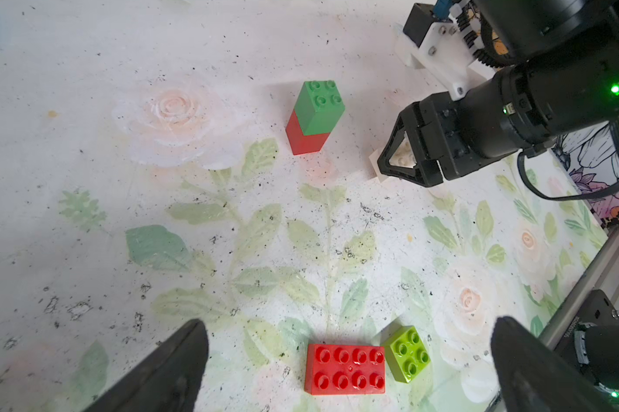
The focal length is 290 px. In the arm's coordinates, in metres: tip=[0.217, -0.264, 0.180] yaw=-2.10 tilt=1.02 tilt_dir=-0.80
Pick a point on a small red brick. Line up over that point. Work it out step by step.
Small red brick: pixel (347, 370)
Where the gripper would land: (266, 337)
Error right in the image ≈ 0.063 m
Error up in the image ≈ -0.022 m
Image right, in the arm's axes = (cos(yaw), sin(yaw)) = (cos(-2.10), sin(-2.10)) = (-0.505, -0.863)
Image up, in the arm's axes = (-sin(yaw), cos(yaw)) = (0.863, -0.505)
Move = error right × image right + error up × image up = 0.063 × (-0.505, -0.863) + (-0.022) × (0.863, -0.505) = (-0.051, -0.043) m
New position = tip + move = (0.217, -0.264) + (-0.051, -0.043) = (0.166, -0.307) m
Distance to move = √((-0.051)² + (-0.043)²) = 0.067 m
Lined up to begin with (within 0.02 m)? 0.067 ≥ 0.02, so no
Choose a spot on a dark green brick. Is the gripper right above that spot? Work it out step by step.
Dark green brick: pixel (320, 107)
Where the gripper would land: (266, 337)
Error right in the image ≈ 0.013 m
Error up in the image ≈ 0.171 m
Image right, in the arm's axes = (cos(yaw), sin(yaw)) = (cos(-2.10), sin(-2.10)) = (-0.505, -0.863)
Image up, in the arm's axes = (-sin(yaw), cos(yaw)) = (0.863, -0.505)
Move = error right × image right + error up × image up = 0.013 × (-0.505, -0.863) + 0.171 × (0.863, -0.505) = (0.141, -0.098) m
New position = tip + move = (0.217, -0.264) + (0.141, -0.098) = (0.358, -0.362) m
Distance to move = √(0.141² + (-0.098)²) = 0.172 m
Lined up (within 0.02 m)? 0.172 ≥ 0.02, so no
